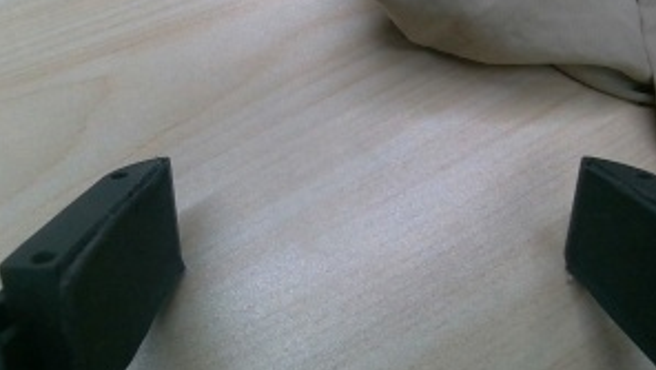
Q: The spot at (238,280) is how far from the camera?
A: Approximately 10.4 centimetres.
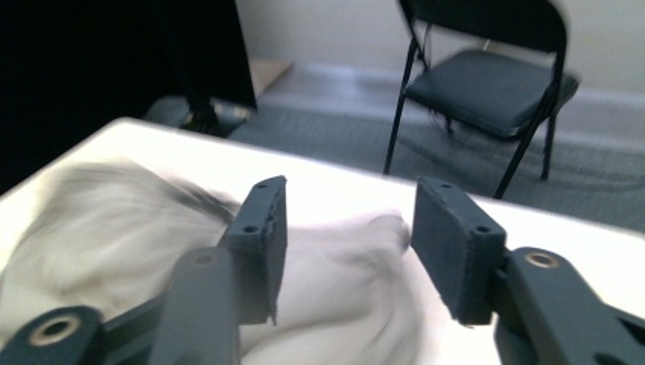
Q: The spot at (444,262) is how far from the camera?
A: Approximately 8.1 centimetres.
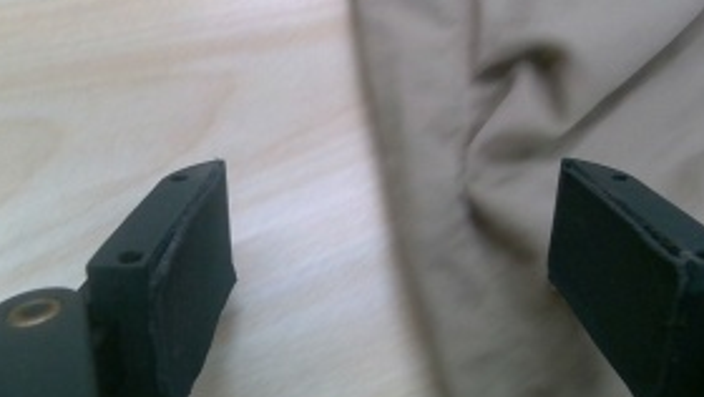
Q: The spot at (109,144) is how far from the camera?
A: Approximately 12.9 centimetres.
